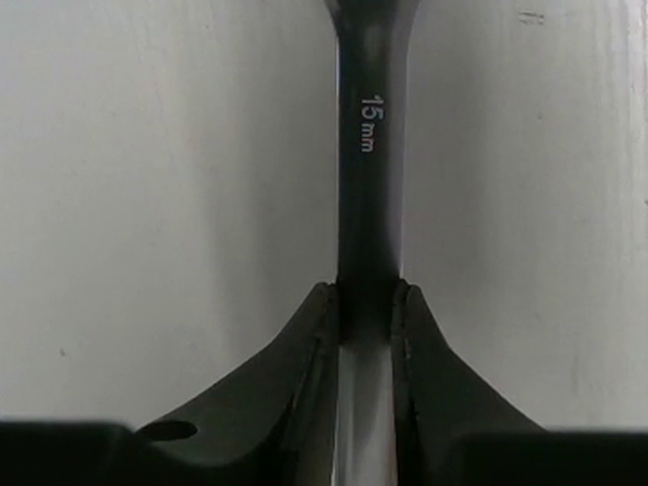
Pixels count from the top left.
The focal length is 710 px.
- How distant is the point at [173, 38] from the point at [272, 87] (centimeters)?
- My estimate is 3.2 centimeters.
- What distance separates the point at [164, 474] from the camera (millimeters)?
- 41 millimeters, roughly.
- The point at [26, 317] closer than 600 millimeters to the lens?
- yes
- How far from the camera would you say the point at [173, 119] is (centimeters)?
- It's 21.1 centimeters away.
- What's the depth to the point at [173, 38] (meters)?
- The depth is 0.202 meters.
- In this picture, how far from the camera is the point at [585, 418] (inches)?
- It's roughly 8.0 inches from the lens.
